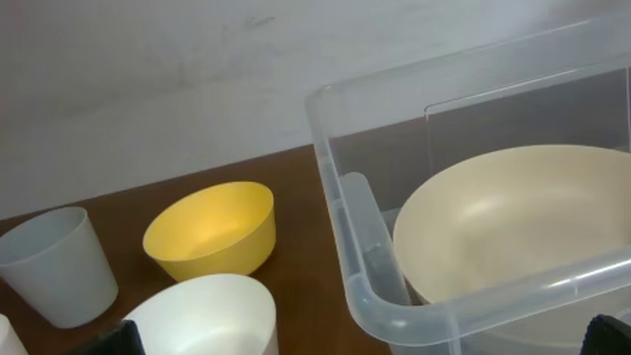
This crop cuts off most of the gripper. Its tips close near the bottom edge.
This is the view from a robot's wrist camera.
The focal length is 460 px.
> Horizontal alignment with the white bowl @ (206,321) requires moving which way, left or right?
left
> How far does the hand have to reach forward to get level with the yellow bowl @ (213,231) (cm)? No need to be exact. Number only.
31
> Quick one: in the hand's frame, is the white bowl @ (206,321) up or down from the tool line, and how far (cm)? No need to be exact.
down: 17
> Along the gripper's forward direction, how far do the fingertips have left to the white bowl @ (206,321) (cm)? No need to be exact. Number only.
19
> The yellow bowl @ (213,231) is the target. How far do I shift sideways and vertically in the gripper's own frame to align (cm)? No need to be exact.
left: 15, down: 17
